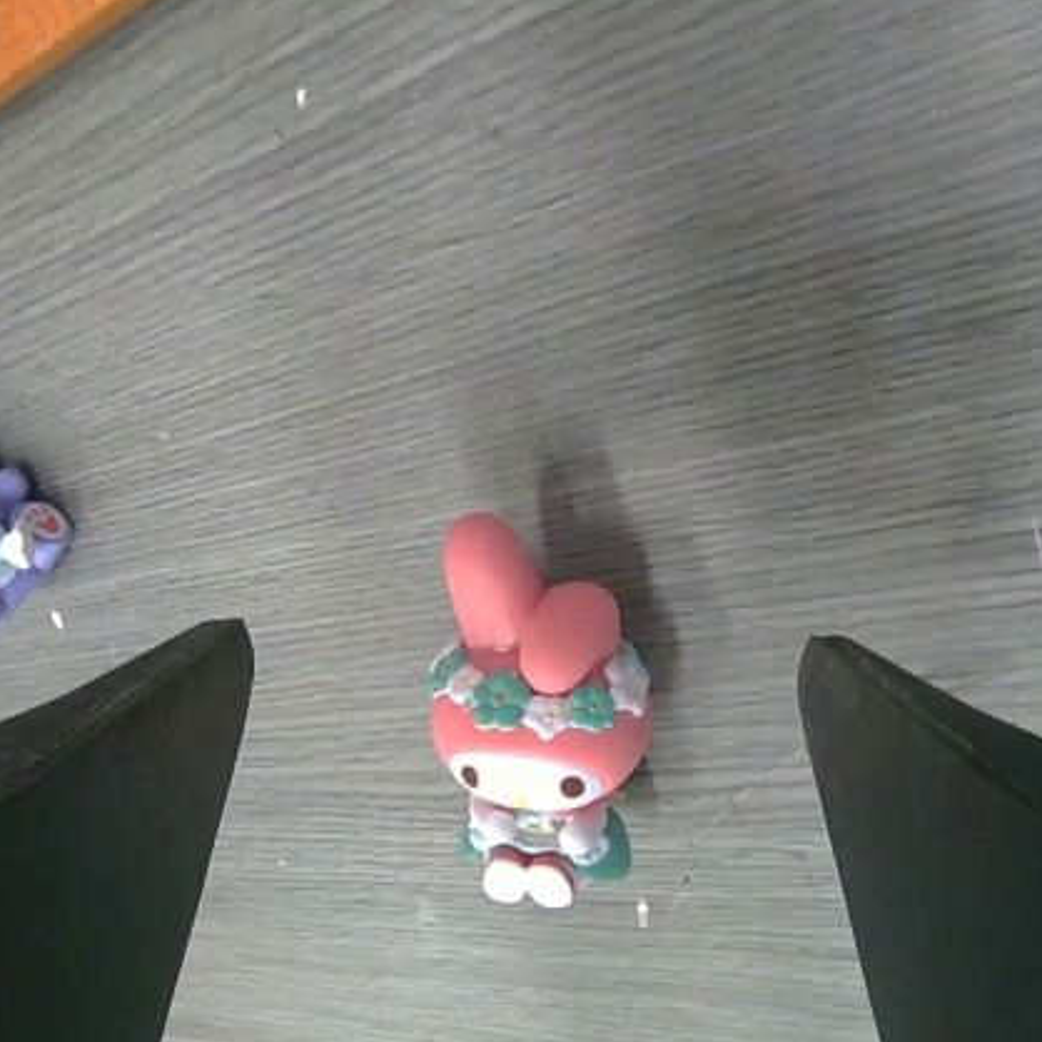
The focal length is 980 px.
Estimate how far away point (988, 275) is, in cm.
15.3
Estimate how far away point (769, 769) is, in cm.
20.1
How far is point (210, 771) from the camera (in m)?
0.132
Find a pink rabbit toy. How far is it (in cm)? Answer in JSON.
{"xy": [542, 689], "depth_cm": 17.6}
